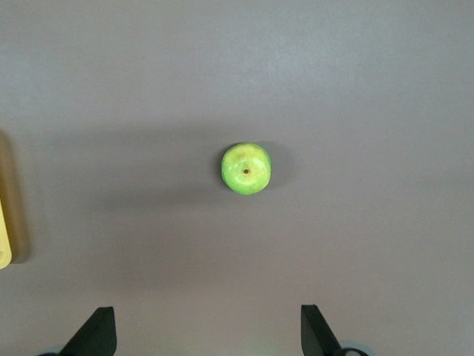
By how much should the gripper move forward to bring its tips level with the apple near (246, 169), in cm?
32.2cm
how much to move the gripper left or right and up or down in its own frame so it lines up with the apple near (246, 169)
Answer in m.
0.040m right and 0.065m up
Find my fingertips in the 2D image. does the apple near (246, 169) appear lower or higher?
higher
